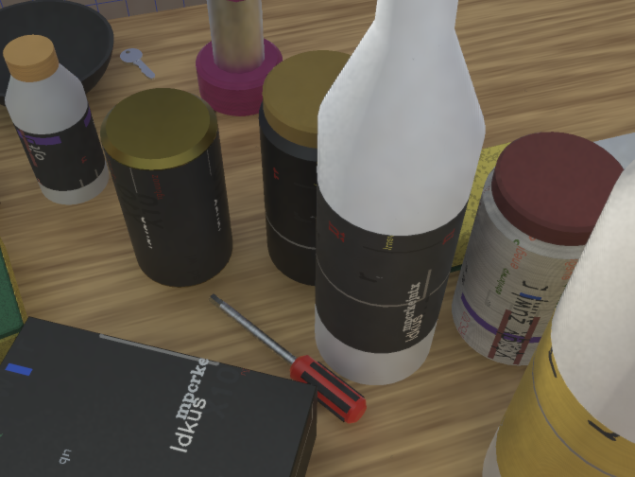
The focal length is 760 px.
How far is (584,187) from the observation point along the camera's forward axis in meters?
0.38

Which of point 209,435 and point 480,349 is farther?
point 480,349

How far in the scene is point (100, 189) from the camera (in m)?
0.56

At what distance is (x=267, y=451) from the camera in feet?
1.22

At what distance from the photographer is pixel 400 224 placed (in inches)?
13.42

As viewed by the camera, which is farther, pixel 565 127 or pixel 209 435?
pixel 565 127

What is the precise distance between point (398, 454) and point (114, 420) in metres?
0.16

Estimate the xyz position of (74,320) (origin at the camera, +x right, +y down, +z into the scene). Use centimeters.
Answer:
(-15.7, 5.3, 49.2)

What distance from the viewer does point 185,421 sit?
38.1cm

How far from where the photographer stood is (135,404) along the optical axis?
1.267 feet

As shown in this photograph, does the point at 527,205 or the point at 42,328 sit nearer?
the point at 527,205

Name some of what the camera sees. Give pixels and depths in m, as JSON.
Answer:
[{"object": "screwdriver", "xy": [306, 371], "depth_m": 0.452}, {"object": "jar", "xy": [529, 240], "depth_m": 0.382}, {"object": "bowl", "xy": [43, 17], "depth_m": 0.639}]

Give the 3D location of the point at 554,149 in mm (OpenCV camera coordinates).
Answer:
(126, -48, 399)

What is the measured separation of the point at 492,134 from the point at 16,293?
1.214 feet

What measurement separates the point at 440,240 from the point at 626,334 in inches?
4.88

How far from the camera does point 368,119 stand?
1.020 ft

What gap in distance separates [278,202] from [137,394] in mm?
137

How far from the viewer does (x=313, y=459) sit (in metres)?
0.44
